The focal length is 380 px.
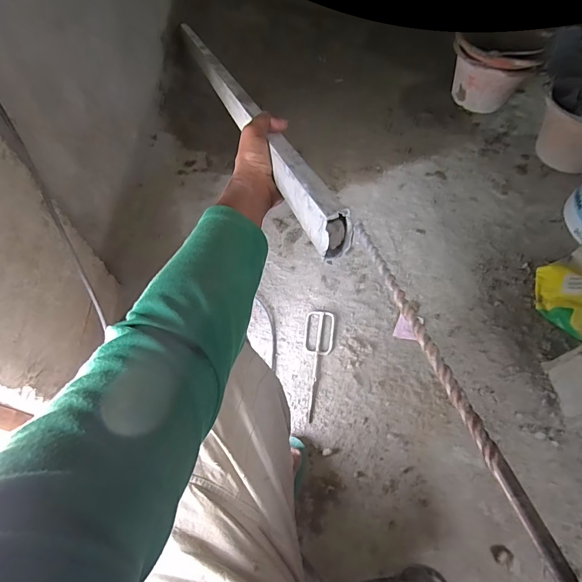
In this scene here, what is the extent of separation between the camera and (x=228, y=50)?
1384mm

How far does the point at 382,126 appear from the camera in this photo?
3.857ft

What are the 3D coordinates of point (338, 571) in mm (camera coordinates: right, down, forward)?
(79, 466, 630)

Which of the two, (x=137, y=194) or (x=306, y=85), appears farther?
(x=306, y=85)

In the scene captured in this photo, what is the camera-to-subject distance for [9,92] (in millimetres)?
563

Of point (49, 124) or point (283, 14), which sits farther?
point (283, 14)

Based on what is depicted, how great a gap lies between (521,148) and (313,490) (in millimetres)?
1090

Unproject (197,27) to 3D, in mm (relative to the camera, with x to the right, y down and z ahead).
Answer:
(-360, -1011, 1456)

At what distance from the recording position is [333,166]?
1.086 meters

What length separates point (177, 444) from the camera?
22.0cm

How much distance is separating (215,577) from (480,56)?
127.7 cm

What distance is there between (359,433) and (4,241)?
66.6 cm

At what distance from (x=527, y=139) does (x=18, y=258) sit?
130.8 cm

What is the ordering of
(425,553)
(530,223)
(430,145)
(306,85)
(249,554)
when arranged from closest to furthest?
1. (249,554)
2. (425,553)
3. (530,223)
4. (430,145)
5. (306,85)

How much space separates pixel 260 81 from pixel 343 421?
3.658 ft

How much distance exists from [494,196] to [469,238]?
16.9 centimetres

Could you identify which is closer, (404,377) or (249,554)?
(249,554)

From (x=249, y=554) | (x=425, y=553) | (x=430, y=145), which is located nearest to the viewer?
(x=249, y=554)

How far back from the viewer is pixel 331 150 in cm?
111.8

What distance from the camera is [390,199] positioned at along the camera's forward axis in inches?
40.34

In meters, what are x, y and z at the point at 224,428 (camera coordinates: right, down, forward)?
(-0.064, 0.132, 0.364)

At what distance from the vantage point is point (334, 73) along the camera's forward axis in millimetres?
1316

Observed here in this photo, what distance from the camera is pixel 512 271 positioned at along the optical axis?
0.909 m
